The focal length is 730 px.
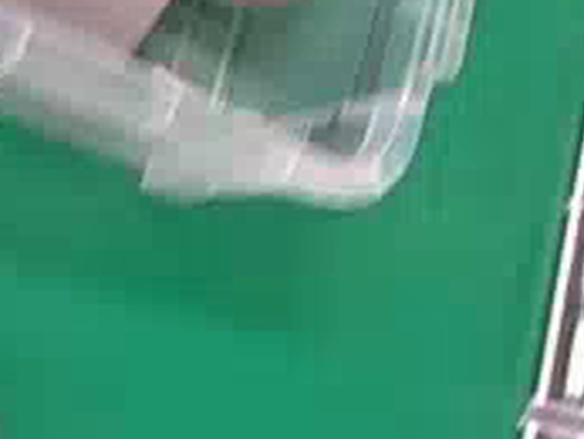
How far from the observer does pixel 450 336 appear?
505mm

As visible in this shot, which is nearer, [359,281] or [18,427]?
[18,427]

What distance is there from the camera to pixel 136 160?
1.208ft

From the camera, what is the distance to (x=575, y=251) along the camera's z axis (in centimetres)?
55.9

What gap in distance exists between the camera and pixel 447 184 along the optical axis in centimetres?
50.5

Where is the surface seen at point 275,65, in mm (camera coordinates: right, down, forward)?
(-8, -78, 375)

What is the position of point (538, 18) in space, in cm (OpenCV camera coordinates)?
(19.0, -15.5, 56.6)

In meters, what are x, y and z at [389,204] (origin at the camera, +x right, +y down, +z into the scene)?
(0.063, -0.009, 0.473)

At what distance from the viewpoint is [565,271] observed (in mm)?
560

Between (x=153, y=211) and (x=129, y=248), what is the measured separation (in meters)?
0.02

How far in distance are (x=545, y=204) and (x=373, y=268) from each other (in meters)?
0.18

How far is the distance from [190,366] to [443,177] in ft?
0.74

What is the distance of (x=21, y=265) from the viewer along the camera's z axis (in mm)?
338

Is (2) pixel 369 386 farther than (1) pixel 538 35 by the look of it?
No

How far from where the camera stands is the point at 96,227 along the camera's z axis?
0.36m

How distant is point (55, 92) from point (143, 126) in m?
0.03

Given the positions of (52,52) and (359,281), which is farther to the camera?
(359,281)

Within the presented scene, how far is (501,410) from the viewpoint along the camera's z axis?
53.6cm

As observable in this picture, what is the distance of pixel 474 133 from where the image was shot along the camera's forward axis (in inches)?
20.54

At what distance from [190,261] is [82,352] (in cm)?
7.3

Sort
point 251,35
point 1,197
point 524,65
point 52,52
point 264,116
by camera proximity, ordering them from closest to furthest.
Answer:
point 52,52 → point 1,197 → point 264,116 → point 251,35 → point 524,65

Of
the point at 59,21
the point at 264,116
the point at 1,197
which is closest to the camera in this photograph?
the point at 59,21

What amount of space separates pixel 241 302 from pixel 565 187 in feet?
1.02
